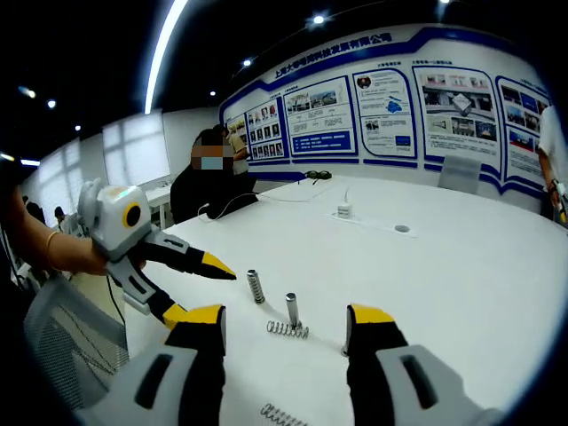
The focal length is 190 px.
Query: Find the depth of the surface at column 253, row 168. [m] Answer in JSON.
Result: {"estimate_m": 3.97}
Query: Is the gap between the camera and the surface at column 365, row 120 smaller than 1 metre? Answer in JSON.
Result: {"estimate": false}
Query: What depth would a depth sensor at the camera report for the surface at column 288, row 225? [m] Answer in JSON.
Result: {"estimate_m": 0.52}
